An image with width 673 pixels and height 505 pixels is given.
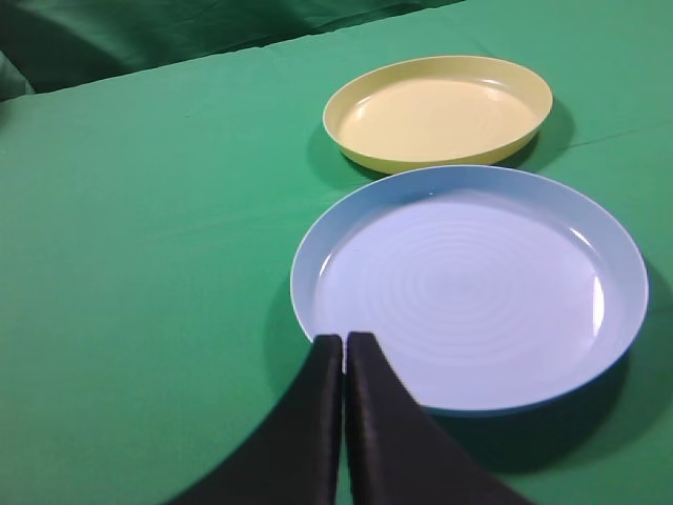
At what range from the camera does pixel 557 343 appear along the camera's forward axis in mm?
276

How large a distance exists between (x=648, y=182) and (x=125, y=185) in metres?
0.43

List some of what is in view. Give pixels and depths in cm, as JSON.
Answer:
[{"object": "light blue plate", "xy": [619, 316], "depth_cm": 27.1}]

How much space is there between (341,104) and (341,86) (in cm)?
7.2

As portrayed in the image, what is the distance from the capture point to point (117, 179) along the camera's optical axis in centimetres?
48.3

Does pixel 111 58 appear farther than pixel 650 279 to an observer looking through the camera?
Yes

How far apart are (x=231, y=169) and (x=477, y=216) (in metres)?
0.23

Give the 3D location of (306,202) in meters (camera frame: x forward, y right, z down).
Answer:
(0.415, -0.024, -0.026)

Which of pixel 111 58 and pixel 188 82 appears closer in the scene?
pixel 188 82

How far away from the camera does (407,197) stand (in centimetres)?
37.7

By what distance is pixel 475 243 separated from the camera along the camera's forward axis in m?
0.34

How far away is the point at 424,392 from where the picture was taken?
25.9 cm

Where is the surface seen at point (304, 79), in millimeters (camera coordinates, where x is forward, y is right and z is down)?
(598, -37, -180)

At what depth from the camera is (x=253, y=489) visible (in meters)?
0.06

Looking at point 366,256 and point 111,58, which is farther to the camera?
point 111,58

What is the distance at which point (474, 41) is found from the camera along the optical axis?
601 millimetres

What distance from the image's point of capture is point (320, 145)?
1.579ft

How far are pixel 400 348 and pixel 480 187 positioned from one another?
143mm
